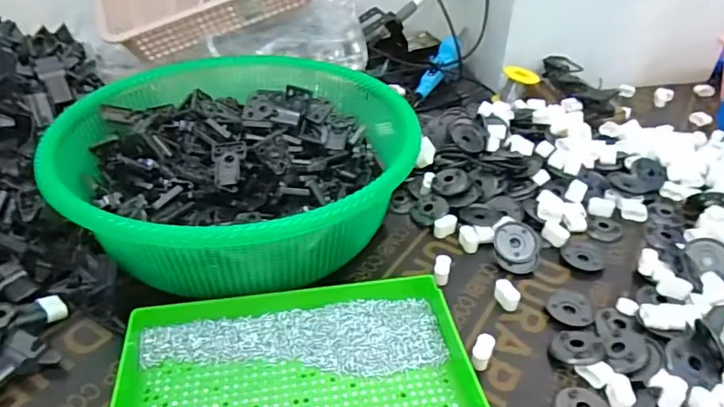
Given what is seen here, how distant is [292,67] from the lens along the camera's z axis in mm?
681

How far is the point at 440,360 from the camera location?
1.335 ft

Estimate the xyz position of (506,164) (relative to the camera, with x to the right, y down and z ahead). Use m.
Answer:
(0.166, -0.045, 0.603)

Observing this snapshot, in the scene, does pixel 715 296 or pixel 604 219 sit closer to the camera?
pixel 715 296

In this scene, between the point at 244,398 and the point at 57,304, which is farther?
the point at 57,304

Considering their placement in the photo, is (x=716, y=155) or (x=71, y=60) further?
(x=716, y=155)

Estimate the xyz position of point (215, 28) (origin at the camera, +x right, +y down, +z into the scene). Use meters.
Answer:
(-0.186, -0.222, 0.671)

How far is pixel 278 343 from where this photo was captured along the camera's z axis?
1.349 feet

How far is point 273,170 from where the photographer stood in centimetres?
55.5

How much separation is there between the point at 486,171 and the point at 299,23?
330 millimetres

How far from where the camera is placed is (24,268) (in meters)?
0.48

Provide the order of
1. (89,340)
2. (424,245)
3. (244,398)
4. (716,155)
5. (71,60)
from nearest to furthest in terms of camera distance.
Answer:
(244,398)
(89,340)
(424,245)
(71,60)
(716,155)

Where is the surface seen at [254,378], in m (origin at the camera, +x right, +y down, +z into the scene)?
(-0.080, 0.130, 0.392)

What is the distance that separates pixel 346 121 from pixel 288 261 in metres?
0.22

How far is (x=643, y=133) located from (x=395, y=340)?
49.6cm

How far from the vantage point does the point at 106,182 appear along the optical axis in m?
0.52

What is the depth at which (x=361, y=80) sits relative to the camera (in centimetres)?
59.8

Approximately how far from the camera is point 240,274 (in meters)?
0.41

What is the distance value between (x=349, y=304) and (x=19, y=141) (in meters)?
0.39

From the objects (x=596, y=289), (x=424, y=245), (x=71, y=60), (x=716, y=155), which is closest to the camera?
(x=596, y=289)

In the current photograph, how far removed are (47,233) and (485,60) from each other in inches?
27.18

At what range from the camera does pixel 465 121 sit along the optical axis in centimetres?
63.1

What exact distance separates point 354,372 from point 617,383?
0.651 ft
